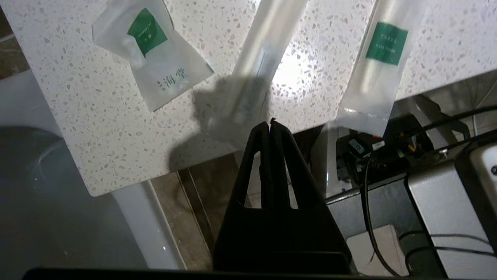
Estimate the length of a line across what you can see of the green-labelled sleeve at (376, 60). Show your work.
Actual size: about 3.8 cm
Edge pixels: (358, 54), (403, 69)
Size in the image = sqrt((403 - 358)^2 + (69 - 54)^2) = 47 px
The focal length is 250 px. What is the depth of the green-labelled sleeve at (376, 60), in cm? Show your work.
Distance = focal length * actual size / size in the image = 250 * 3.8 / 47 = 20.2 cm
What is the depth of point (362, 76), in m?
0.210
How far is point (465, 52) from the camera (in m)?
0.209
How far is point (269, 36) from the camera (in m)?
0.215
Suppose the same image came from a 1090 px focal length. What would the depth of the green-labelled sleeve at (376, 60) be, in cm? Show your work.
Distance = focal length * actual size / size in the image = 1090 * 3.8 / 47 = 88.1 cm
